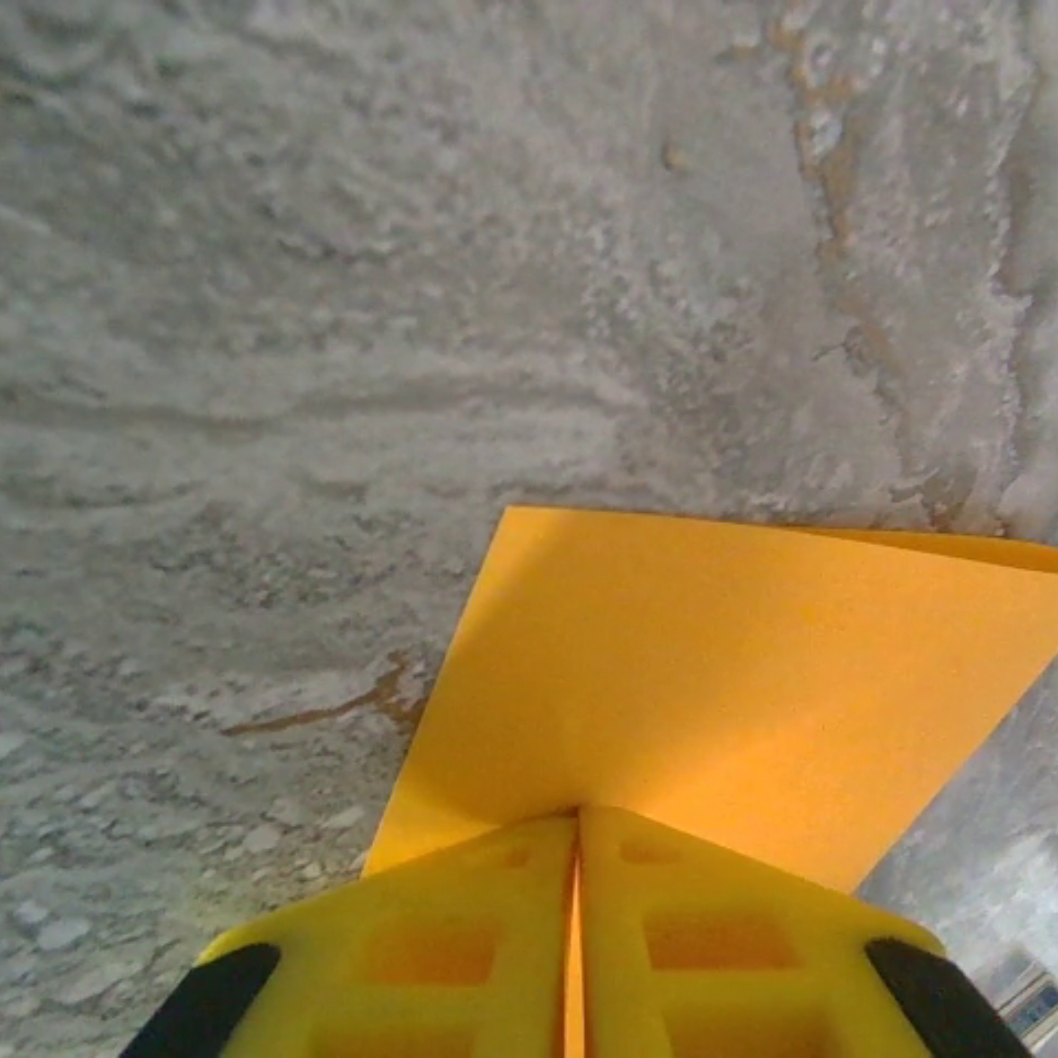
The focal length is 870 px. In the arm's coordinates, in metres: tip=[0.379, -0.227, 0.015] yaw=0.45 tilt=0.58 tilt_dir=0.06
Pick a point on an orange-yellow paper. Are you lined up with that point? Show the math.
Orange-yellow paper: pixel (759, 688)
Going straight down, the gripper lands at: (562, 851)
Offset right in the picture ≈ 0.024 m
Offset up in the picture ≈ 0.014 m
Picture right, in the arm's axes = (cos(yaw), sin(yaw)) = (cos(0.45), sin(0.45)) = (0.900, 0.435)
Picture up, in the arm's axes = (-sin(yaw), cos(yaw)) = (-0.435, 0.900)
Move = offset right × picture right + offset up × picture up = 0.024 × (0.900, 0.435) + 0.014 × (-0.435, 0.900) = (0.016, 0.023) m
Goal = tip + move = (0.379, -0.227) + (0.016, 0.023) = (0.395, -0.204) m
Distance to move = √(0.016² + 0.023²) = 0.028 m
Lined up (within 0.02 m)? 0.028 ≥ 0.02, so no
